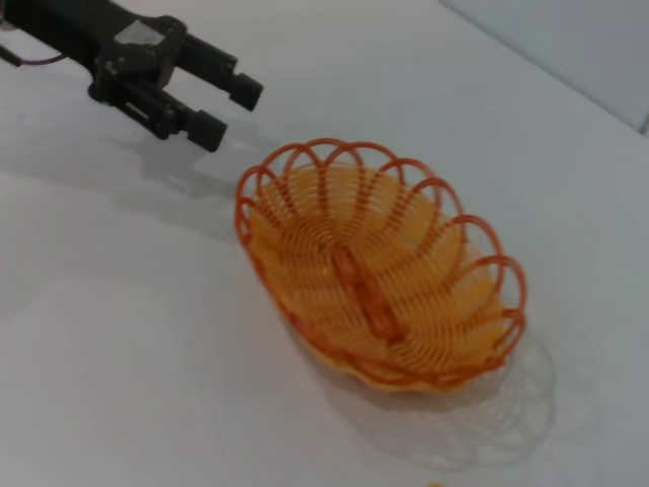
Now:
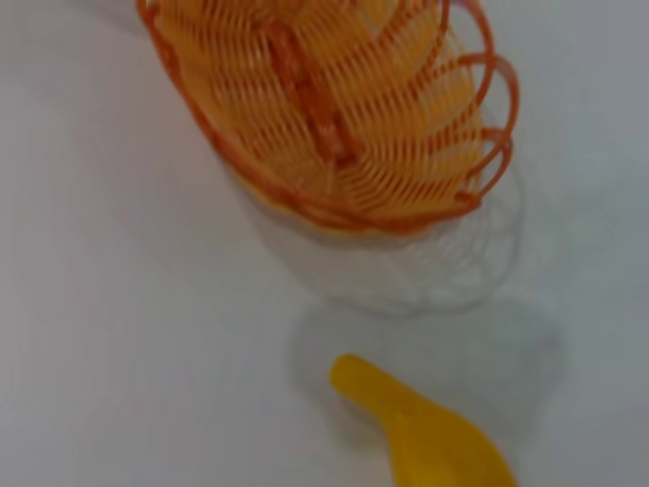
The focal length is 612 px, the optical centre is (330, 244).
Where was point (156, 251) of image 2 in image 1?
[245, 412]
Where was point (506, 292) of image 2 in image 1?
[547, 449]
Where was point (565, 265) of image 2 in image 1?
[599, 426]
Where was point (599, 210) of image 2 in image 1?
[624, 380]
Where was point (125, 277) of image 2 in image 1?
[219, 433]
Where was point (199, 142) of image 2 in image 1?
[280, 329]
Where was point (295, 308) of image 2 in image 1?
[359, 460]
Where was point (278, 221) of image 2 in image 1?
[343, 389]
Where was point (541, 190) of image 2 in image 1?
[568, 363]
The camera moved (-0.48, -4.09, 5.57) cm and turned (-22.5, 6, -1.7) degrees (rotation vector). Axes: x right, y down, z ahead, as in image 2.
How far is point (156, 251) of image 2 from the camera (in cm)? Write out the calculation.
Same point in image 1: (245, 412)
Lens distortion: small
With the camera's turn undone = (245, 412) rotated by (22.5, -6, 1.7) degrees = (180, 164)
Parallax in y = 164 - 251 = -87 px
Pixels from centre = 164 - 244 = -80 px
Depth = (focal length * move down - pixels from centre * move ahead) / parallax = (612 * (-4.09) - (-80) * 5.57) / (-87) = (-2503.08 - (-445.6)) / (-87) = -2057.48 / (-87) = 23.6 cm
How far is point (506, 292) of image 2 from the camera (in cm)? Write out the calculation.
Same point in image 1: (547, 449)
Lens distortion: small
With the camera's turn undone = (547, 449) rotated by (22.5, -6, 1.7) degrees = (465, 204)
Parallax in y = 204 - 292 = -88 px
Pixels from centre = 204 - 244 = -40 px
Depth = (focal length * move down - pixels from centre * move ahead) / parallax = (612 * (-4.09) - (-40) * 5.57) / (-88) = (-2503.08 - (-222.8)) / (-88) = -2280.28 / (-88) = 25.9 cm
